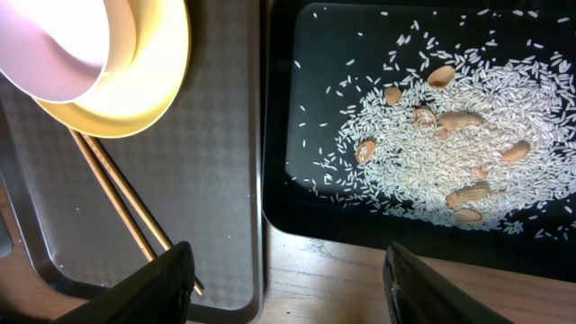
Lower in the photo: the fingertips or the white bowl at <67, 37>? the fingertips
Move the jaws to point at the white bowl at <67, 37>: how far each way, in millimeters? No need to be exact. left by 198, up by 64
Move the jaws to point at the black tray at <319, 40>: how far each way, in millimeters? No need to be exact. right by 25, up by 63
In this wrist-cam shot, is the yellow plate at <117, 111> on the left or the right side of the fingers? left
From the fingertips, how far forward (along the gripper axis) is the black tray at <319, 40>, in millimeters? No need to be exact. 170
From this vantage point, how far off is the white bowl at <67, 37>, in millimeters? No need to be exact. 261
